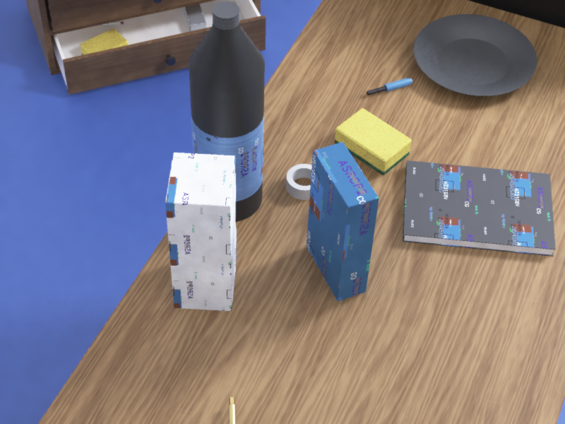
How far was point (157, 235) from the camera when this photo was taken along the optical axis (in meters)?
2.620

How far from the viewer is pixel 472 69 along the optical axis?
161.2 cm

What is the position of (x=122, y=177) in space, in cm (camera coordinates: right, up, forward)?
(-40.1, 8.8, 274.1)

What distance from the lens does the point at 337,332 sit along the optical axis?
130.5cm

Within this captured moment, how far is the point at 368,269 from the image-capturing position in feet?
4.298

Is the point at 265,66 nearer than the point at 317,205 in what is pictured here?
No

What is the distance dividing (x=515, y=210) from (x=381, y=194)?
0.175 meters

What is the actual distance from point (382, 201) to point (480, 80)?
283 millimetres

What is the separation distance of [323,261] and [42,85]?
1796 mm

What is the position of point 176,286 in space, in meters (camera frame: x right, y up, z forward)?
(-0.125, -0.088, 1.288)

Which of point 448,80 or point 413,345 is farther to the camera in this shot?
point 448,80

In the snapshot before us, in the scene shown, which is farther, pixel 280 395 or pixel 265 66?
pixel 265 66

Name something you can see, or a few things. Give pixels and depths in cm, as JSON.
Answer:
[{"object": "bottle", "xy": [230, 102], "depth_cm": 125.2}]

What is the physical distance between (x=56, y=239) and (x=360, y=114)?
128.7cm

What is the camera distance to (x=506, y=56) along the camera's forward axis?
1.633 meters

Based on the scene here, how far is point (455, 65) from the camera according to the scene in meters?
1.617

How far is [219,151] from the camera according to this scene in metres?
1.314

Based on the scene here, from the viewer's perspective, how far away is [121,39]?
9.813 ft
